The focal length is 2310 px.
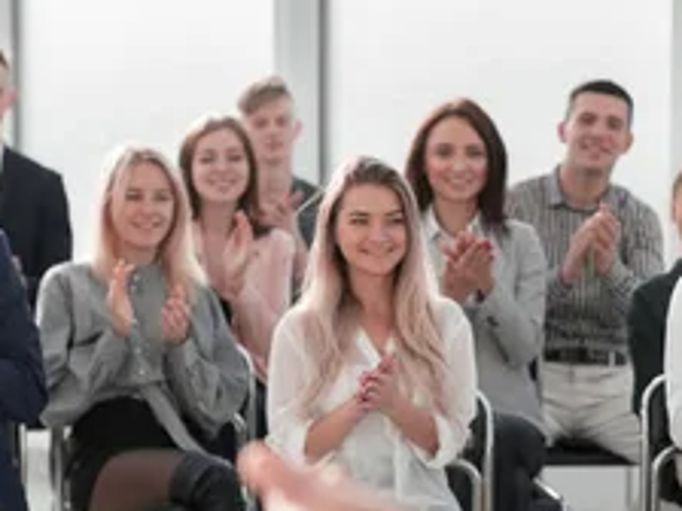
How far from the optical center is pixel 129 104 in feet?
28.4

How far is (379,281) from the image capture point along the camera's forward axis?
4458 millimetres

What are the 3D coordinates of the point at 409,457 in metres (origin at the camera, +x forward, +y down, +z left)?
(4.31, 0.38, -0.13)

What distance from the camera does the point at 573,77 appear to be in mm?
7369

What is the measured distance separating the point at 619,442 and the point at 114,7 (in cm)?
366

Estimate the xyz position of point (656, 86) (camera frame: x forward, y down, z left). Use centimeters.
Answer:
(717, -52, -98)

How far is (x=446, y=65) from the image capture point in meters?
7.74

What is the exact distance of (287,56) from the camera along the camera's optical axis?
8.10 meters

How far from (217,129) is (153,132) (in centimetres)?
276

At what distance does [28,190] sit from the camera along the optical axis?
651 cm

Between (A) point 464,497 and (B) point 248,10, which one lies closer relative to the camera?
(A) point 464,497

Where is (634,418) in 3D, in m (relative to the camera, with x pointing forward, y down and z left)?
(5.65, 0.40, -0.72)

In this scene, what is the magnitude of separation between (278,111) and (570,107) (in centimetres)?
90

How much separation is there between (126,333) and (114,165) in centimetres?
44

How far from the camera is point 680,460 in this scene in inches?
183

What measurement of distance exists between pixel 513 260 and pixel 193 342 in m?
0.99

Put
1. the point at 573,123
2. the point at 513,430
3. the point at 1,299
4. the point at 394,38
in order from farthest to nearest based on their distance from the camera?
1. the point at 394,38
2. the point at 573,123
3. the point at 513,430
4. the point at 1,299

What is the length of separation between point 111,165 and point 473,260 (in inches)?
34.5

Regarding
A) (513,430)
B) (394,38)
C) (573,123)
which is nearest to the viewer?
(513,430)

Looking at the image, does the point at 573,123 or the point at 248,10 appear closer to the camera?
the point at 573,123

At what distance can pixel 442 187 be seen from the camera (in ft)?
18.3

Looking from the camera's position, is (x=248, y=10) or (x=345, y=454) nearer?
(x=345, y=454)

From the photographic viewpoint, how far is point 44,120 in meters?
8.93
